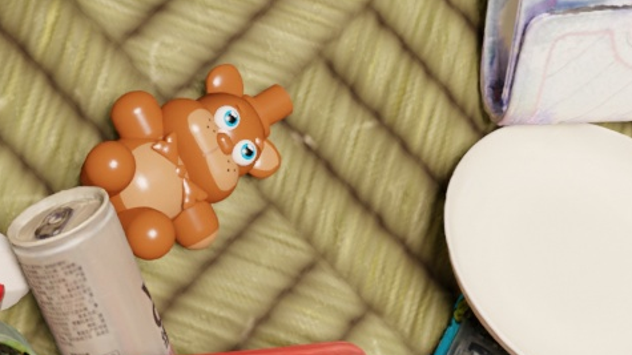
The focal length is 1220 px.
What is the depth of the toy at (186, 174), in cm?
65.6
